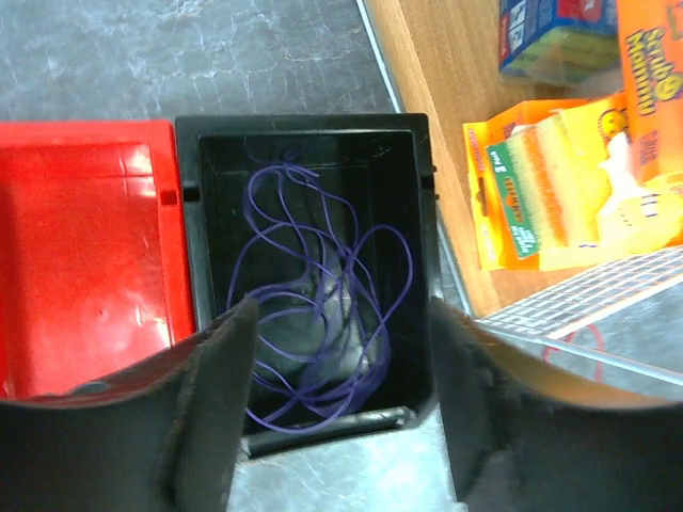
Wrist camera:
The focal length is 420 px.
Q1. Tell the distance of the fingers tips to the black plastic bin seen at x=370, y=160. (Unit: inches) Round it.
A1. 5 in.

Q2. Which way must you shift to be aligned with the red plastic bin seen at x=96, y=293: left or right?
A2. Left.

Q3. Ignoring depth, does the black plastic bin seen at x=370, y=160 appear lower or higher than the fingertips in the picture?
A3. Higher.

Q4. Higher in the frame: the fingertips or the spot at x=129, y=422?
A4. The fingertips.

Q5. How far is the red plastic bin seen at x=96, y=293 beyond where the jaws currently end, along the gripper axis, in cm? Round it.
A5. 6 cm.

